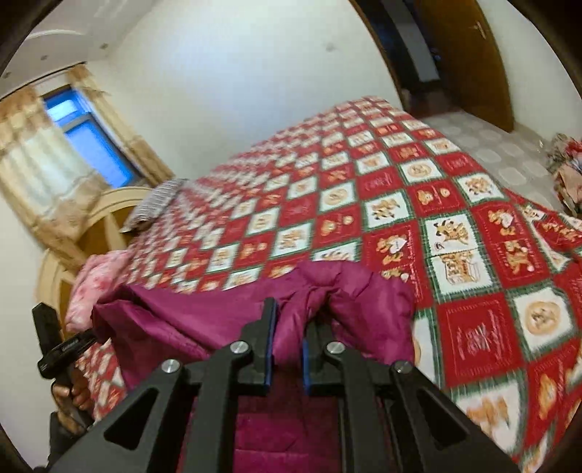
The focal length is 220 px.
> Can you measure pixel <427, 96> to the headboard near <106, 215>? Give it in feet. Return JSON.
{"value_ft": 13.4}
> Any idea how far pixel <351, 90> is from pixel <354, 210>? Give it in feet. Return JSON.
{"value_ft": 6.3}
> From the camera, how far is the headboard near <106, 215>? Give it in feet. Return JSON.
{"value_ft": 4.4}
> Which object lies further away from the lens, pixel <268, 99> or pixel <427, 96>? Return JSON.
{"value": "pixel <427, 96>"}
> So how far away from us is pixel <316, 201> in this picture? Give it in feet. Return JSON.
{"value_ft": 1.6}
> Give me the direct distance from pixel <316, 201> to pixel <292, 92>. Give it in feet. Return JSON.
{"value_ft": 5.9}
